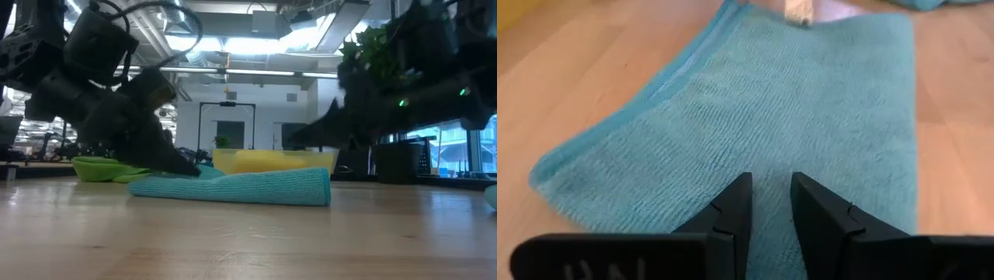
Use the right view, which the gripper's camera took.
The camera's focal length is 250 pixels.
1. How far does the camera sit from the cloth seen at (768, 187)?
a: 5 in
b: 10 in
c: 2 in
a
